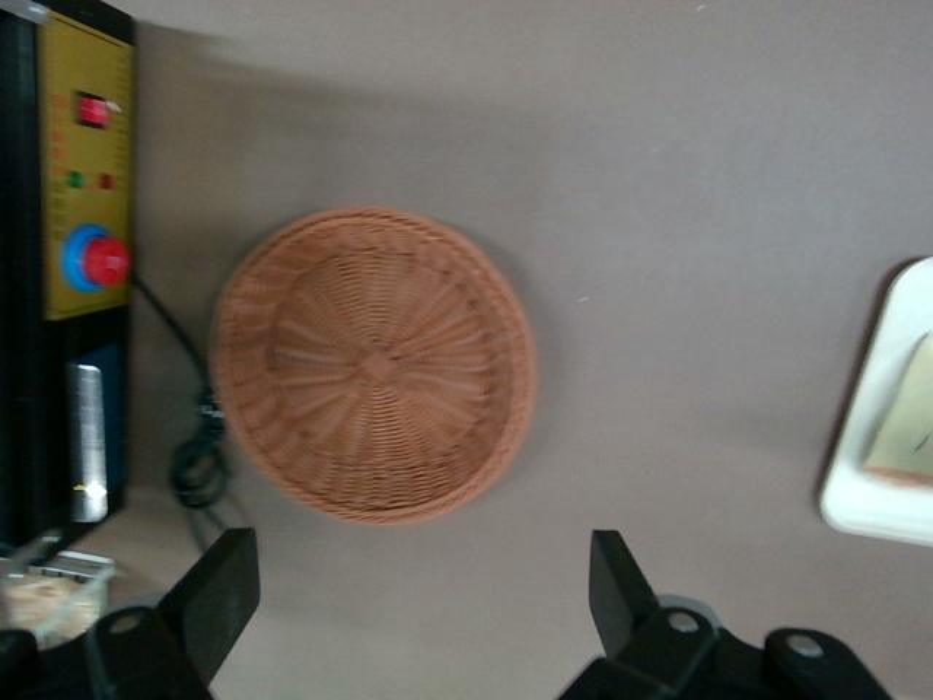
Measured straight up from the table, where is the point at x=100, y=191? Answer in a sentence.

Its height is 5.8 cm.

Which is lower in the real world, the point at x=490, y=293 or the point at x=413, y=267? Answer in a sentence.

The point at x=413, y=267 is lower.

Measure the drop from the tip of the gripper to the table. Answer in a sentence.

I'd estimate 38.7 cm.

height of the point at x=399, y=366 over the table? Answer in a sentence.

It's 1.8 cm up.

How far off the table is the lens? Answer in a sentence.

The camera is at 53.1 cm.

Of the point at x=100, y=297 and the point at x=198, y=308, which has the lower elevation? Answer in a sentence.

It's the point at x=198, y=308.

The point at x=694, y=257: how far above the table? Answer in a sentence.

It's 0.0 cm up.

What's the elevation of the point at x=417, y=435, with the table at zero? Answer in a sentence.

Its height is 1.6 cm.

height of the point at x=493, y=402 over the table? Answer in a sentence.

It's 2.6 cm up.

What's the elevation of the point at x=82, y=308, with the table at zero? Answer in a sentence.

Its height is 8.1 cm.

